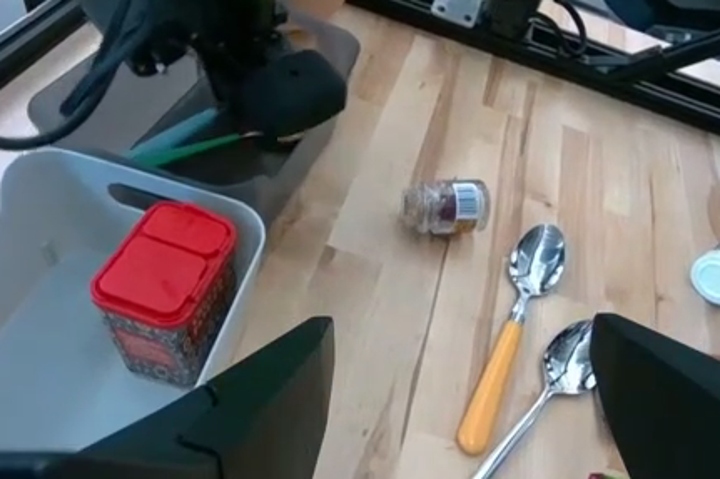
<question>To protect a centred gripper from the orange-handled spoon at column 503, row 361, on which side should a bumper pad go, left or right?</question>
<answer>right</answer>
<question>In a per-half count of items, which half's total, left or right, does the steel spoon at column 552, row 371 add to?</question>
<answer>right</answer>
<question>Suppose the red-lidded container at column 164, row 286 gets flicked horizontally so it leaves the picture as soon as possible. Does it go left or right?</question>
<answer>left</answer>
